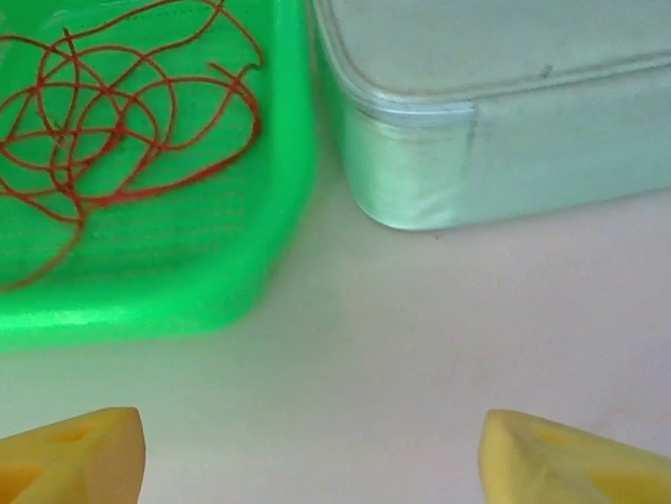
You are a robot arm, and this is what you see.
> Hey, which is nearer the camera, the point at [580, 263] or the green basket seen at [281, 191]?
It looks like the green basket seen at [281, 191] is nearer.
> Of the point at [215, 132] and the point at [187, 421], which sits deeper in the scene?
Farther: the point at [215, 132]
> Is the mint lidded box seen at [512, 55] in excess of 35 cm from the lens?
no
